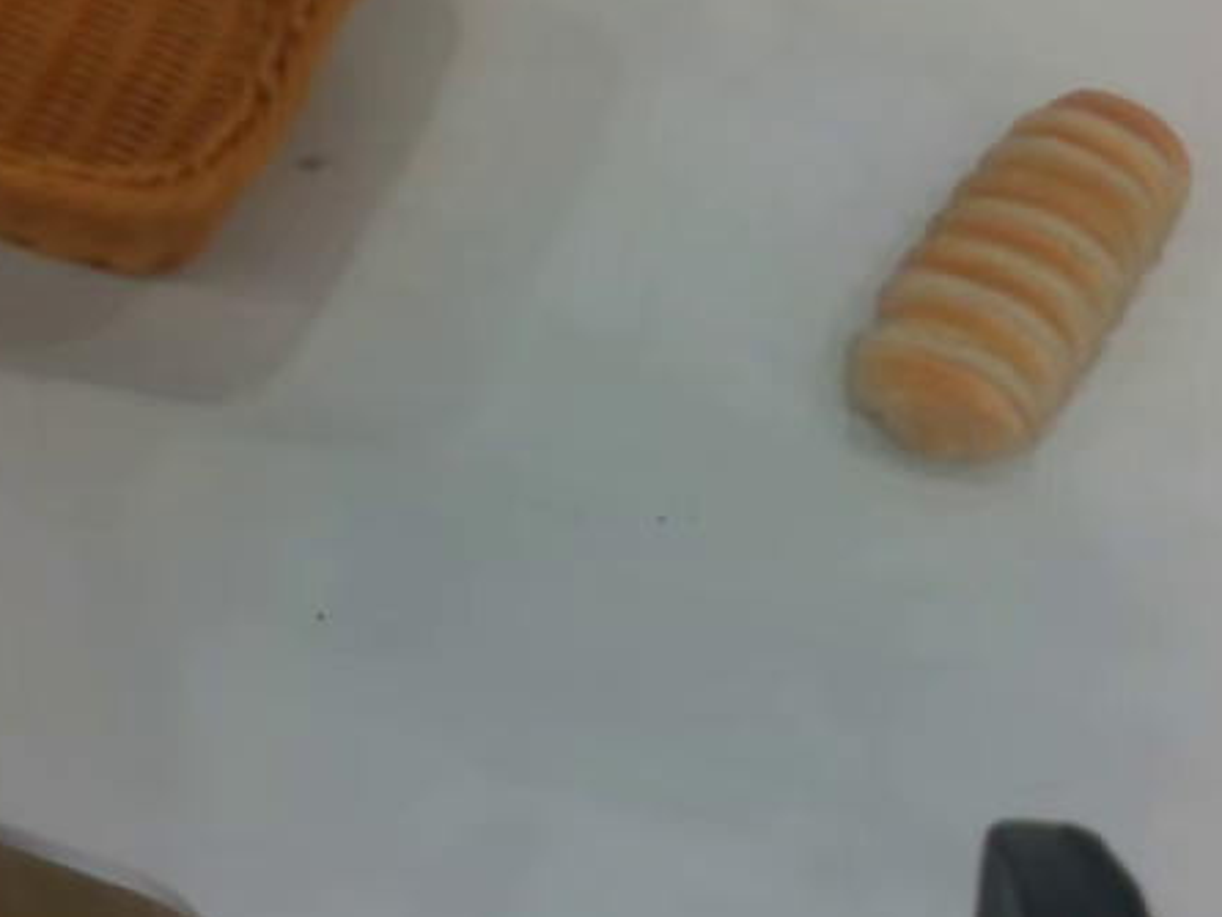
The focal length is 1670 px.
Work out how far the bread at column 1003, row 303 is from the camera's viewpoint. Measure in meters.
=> 0.483 m.
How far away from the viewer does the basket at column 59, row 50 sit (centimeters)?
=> 55.9 cm.
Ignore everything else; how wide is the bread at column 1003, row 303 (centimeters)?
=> 6.2 cm.
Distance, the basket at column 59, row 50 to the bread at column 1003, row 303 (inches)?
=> 12.5 in.
